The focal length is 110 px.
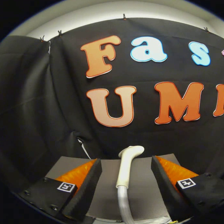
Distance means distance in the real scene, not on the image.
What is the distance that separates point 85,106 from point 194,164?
4.061 feet

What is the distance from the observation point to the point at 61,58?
72.2 centimetres

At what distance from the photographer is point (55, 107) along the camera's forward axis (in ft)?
2.60

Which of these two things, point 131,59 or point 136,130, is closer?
point 131,59

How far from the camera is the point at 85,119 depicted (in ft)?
3.00

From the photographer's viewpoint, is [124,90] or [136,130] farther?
[136,130]

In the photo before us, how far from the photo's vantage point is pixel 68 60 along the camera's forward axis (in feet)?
2.37

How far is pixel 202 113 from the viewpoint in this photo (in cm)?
57.9

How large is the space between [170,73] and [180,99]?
21.8cm

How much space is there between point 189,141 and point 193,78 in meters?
0.57

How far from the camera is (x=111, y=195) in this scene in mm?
219

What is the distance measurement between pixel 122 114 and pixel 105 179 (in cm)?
54.0

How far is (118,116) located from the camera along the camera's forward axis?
785 millimetres

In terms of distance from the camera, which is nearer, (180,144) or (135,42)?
(135,42)

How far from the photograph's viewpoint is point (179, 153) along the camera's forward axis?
28.25 inches

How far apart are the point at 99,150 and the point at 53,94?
75.0 centimetres

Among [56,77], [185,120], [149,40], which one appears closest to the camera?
[149,40]

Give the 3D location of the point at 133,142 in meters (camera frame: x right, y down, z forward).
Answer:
(0.174, 0.286, 0.817)

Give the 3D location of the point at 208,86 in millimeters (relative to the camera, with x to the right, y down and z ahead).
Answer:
(694, -232, 509)

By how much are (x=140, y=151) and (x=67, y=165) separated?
340 mm

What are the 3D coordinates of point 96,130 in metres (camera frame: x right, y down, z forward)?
(-0.137, 0.184, 0.907)

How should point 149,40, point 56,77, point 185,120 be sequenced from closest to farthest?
point 149,40 < point 185,120 < point 56,77

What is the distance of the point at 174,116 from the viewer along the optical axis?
25.85 inches
